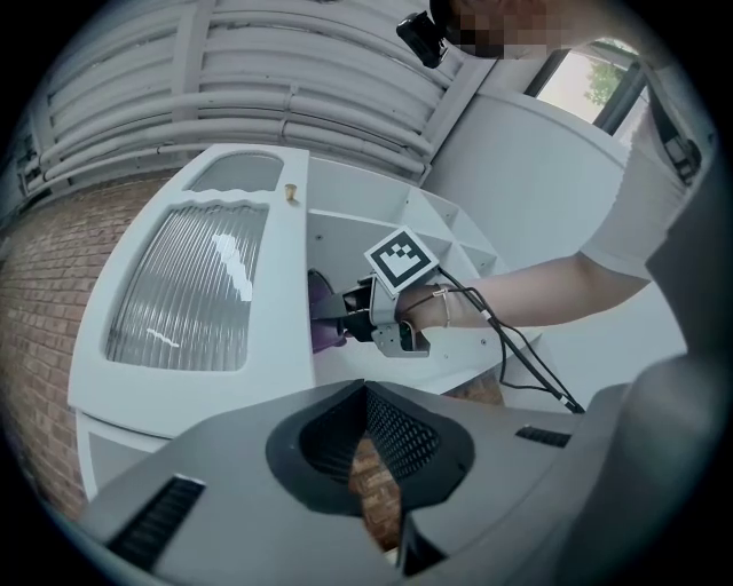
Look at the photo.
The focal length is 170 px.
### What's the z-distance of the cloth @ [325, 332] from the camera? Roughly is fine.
Approx. 25 centimetres.

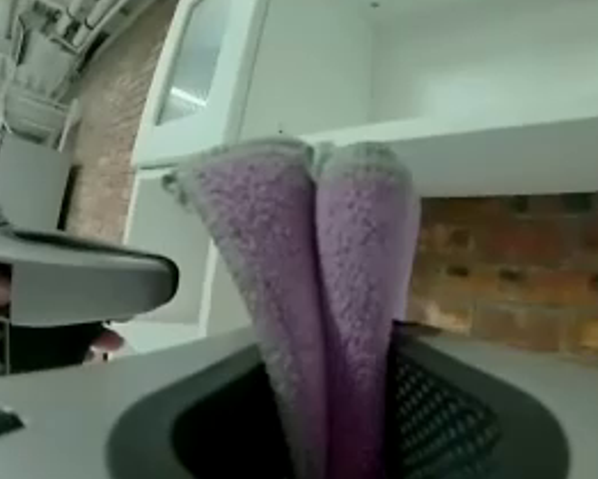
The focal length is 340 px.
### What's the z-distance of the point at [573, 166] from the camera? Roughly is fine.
Approx. 24 centimetres.

